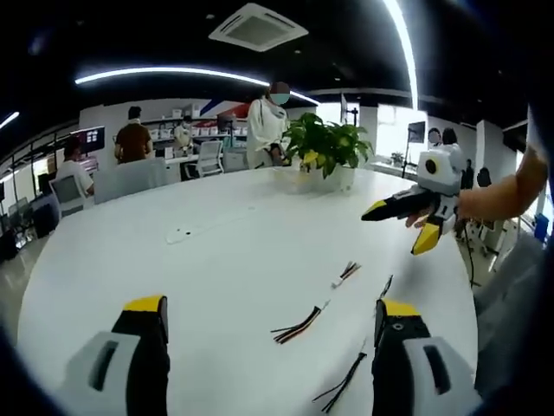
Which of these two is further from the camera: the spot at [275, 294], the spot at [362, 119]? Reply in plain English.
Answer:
Between the spot at [275, 294] and the spot at [362, 119], the one lying at greater depth is the spot at [362, 119].
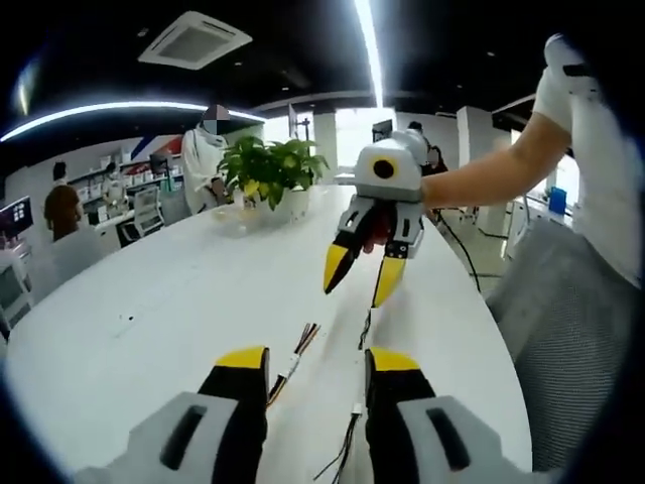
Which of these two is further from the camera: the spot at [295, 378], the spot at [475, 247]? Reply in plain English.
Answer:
Between the spot at [295, 378] and the spot at [475, 247], the one lying at greater depth is the spot at [475, 247].
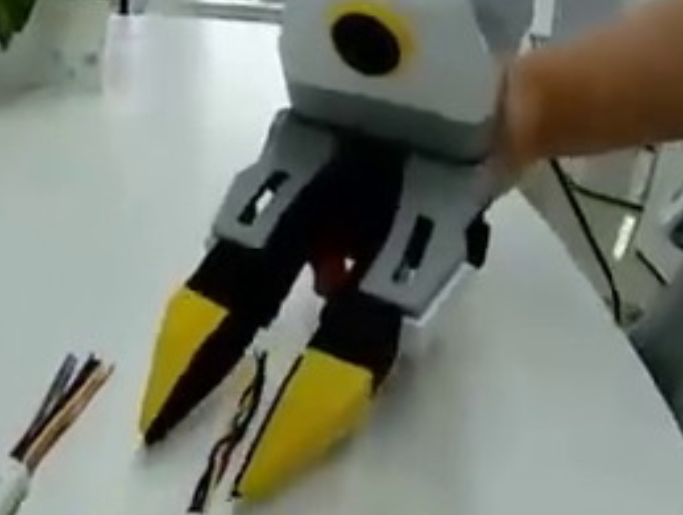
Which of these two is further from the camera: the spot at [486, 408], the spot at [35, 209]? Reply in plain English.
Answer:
Between the spot at [486, 408] and the spot at [35, 209], the one lying at greater depth is the spot at [35, 209].
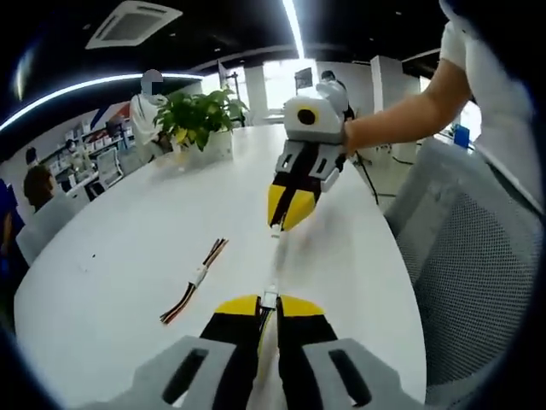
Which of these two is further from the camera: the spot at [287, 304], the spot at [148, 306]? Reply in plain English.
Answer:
Between the spot at [287, 304] and the spot at [148, 306], the one lying at greater depth is the spot at [148, 306].
